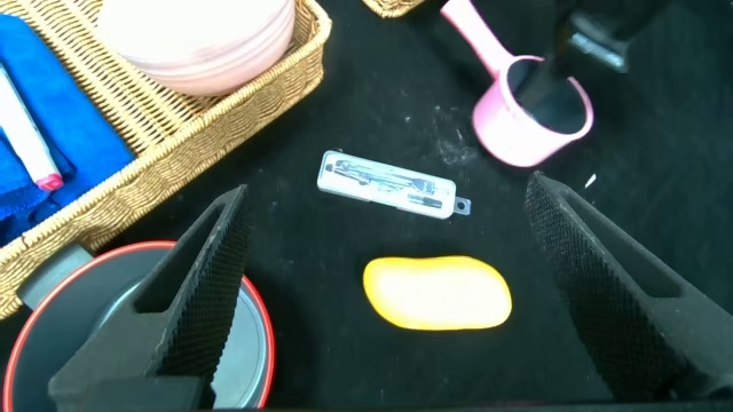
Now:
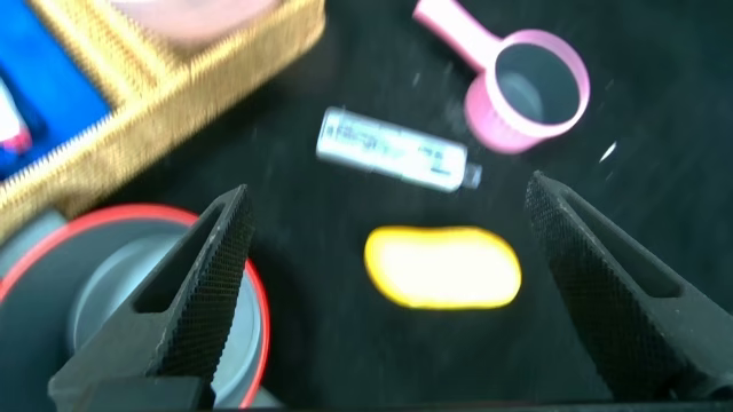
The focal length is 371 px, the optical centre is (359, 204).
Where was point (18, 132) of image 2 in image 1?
[50, 173]
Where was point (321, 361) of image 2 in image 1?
[323, 386]
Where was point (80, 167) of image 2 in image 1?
[104, 204]
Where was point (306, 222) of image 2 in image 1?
[307, 253]
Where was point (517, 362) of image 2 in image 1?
[515, 385]
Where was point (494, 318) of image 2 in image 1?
[488, 339]
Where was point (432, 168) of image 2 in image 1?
[424, 200]
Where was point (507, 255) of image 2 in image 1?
[498, 280]
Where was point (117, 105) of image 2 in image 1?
[138, 152]
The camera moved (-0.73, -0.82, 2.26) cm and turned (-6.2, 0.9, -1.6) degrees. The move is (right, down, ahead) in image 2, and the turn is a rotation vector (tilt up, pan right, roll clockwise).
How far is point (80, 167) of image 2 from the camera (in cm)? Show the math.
Match in image 1: (104, 204)
Lens distortion: small
Corrected for the turn = (104, 204) rotated by (6.2, -0.9, 1.6) degrees = (94, 156)
Shift in x = 94 - 80 = 14 px
Pixels from centre = 94 - 359 = -265 px
Depth = (focal length * move right - pixels from centre * move ahead) / shift = (371 * (-0.73) - (-265) * 2.26) / 14 = (-270.83 - (-598.9)) / 14 = 328.07 / 14 = 23.4 cm
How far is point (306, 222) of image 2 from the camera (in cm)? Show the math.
Match in image 1: (307, 253)
Lens distortion: small
Corrected for the turn = (307, 253) rotated by (6.2, -0.9, 1.6) degrees = (301, 211)
Shift in y = 211 - 222 = -11 px
Pixels from centre = 211 - 204 = 7 px
Depth = (focal length * move down - pixels from centre * move ahead) / shift = (371 * (-0.82) - 7 * 2.26) / (-11) = (-304.22 - 15.82) / (-11) = -320.04 / (-11) = 29.1 cm
